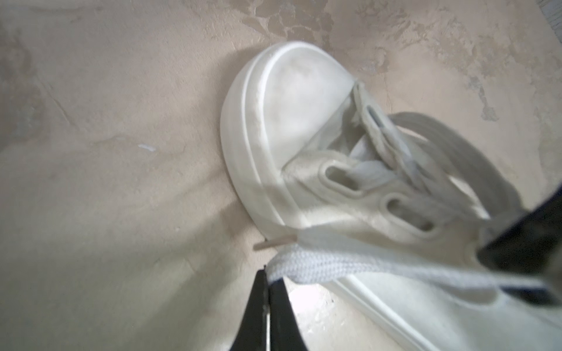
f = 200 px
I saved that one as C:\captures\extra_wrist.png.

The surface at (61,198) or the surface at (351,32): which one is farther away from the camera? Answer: surface at (351,32)
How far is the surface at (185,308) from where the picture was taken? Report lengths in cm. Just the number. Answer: 10.6
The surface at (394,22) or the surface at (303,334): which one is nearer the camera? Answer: surface at (303,334)
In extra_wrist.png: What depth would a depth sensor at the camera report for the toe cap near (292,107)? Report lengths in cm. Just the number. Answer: 9.8
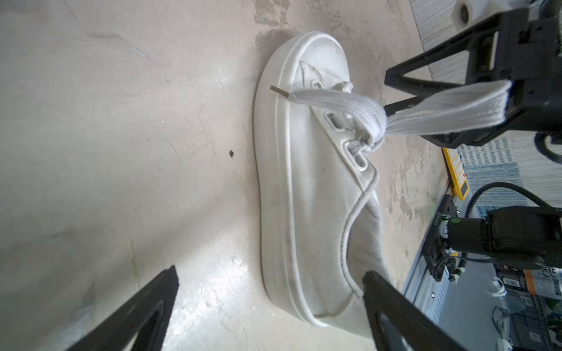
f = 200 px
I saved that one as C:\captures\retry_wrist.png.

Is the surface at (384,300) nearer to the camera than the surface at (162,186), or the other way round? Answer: surface at (384,300)
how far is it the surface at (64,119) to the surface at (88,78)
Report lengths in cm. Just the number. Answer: 2.8
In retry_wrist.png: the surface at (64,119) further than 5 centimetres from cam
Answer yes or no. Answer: Yes
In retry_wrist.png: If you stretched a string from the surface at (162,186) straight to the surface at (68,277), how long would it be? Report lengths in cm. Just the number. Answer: 6.5
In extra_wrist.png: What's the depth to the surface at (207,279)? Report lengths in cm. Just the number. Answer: 11.2
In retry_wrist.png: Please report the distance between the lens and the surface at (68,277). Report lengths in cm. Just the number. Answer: 10.7
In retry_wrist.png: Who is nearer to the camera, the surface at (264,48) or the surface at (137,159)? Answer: surface at (137,159)
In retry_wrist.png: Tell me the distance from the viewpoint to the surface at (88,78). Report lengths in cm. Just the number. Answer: 12.2
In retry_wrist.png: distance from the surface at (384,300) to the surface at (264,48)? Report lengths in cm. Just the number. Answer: 21.6
